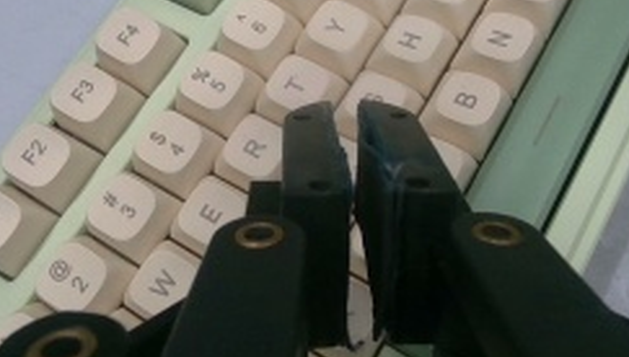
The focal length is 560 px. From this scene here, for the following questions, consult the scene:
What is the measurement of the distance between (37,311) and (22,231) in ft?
0.066

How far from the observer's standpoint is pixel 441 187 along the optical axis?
8.3 cm

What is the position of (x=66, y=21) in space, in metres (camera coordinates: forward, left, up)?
(0.205, 0.091, 0.057)

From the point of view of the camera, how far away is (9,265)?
0.436 feet

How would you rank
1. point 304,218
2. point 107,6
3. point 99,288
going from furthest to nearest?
point 107,6 > point 99,288 > point 304,218

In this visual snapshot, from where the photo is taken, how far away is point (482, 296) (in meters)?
0.067

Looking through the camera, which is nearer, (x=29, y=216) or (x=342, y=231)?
(x=342, y=231)

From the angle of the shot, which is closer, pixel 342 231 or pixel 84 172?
pixel 342 231

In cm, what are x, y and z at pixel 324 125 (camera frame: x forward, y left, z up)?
(10.3, -0.2, 1.0)

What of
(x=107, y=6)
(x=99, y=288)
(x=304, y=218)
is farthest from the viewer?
(x=107, y=6)

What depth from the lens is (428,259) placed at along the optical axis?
85mm

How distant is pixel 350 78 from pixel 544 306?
0.292 ft

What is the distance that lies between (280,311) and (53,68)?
0.555 ft

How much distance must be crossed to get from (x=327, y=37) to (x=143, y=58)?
1.86 inches

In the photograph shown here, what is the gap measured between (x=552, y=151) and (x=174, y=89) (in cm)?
9.3

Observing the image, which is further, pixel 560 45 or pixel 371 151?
pixel 560 45

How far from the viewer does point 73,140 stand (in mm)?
139

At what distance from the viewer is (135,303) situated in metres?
0.123

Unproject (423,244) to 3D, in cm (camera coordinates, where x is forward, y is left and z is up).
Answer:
(8.4, -1.6, -1.0)

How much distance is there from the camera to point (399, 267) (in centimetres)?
8.5

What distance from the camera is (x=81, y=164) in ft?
0.455

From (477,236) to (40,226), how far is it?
0.348 feet

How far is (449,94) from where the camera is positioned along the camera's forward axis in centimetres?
13.1
